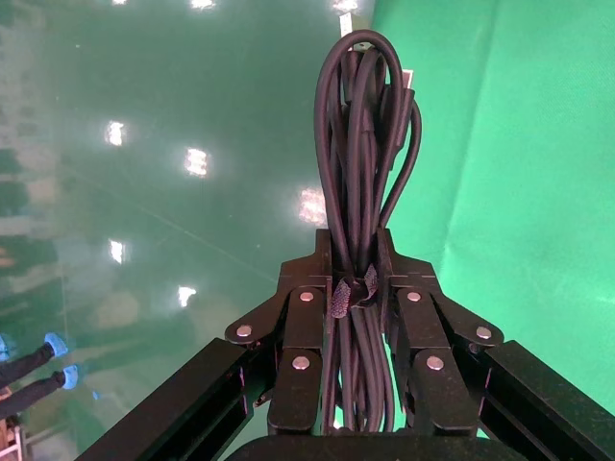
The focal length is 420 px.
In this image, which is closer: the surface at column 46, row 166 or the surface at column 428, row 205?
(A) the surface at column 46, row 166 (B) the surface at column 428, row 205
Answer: B
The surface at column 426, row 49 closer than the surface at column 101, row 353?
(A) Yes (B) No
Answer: A
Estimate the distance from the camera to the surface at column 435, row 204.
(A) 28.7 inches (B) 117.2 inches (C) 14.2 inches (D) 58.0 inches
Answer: C
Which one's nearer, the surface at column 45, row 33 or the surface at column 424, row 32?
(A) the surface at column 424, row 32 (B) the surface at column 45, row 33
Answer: A
